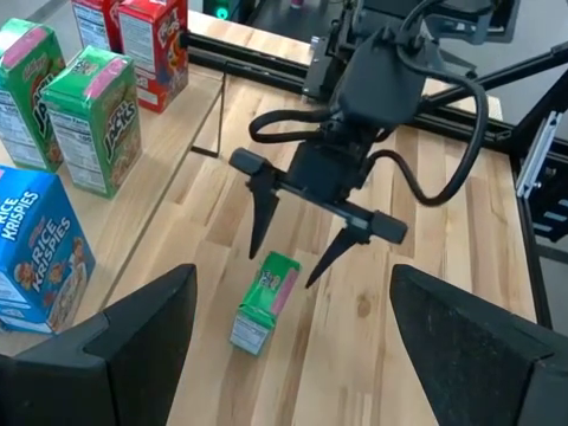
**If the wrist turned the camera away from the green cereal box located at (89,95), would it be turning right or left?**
right

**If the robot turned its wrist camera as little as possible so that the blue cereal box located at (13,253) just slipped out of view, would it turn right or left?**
right

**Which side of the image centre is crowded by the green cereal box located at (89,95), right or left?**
left

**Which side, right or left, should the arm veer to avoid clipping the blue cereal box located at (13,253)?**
right

